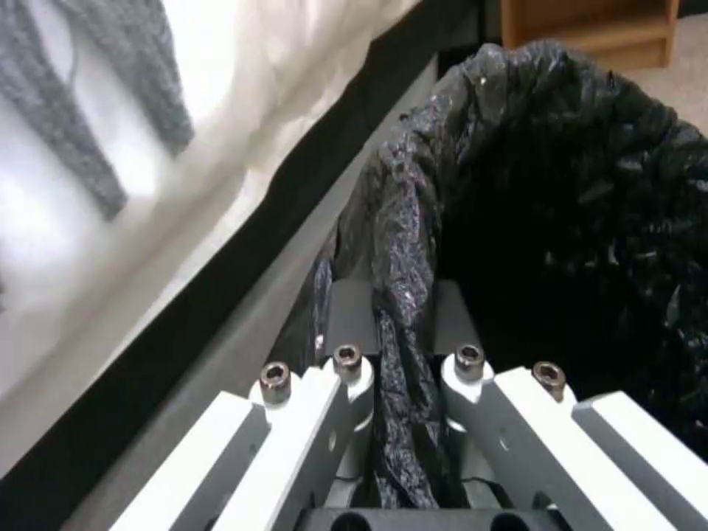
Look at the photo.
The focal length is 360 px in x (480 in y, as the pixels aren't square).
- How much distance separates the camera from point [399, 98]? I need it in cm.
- 69.5 cm
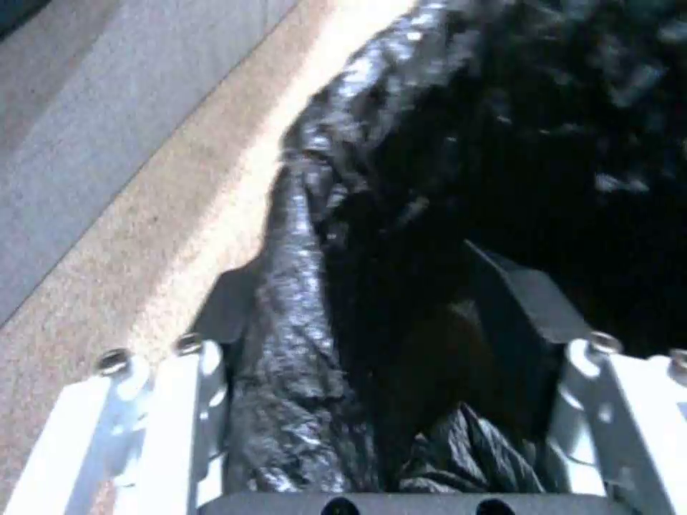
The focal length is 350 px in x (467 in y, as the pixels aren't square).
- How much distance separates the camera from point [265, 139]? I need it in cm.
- 42.5 cm
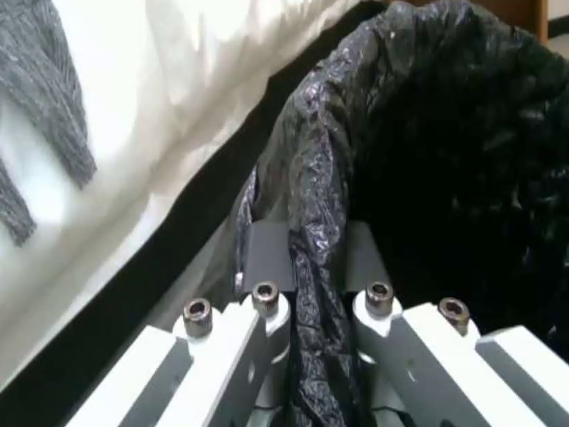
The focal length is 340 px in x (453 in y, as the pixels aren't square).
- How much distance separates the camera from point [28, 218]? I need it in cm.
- 22.0 cm
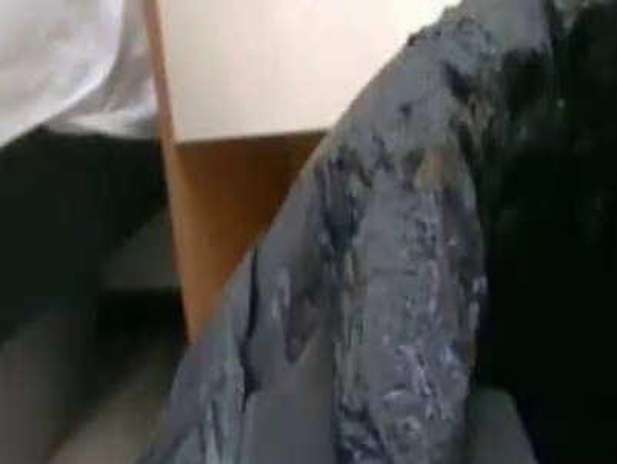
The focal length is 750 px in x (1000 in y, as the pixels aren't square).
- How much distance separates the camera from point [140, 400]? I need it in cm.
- 94.6 cm
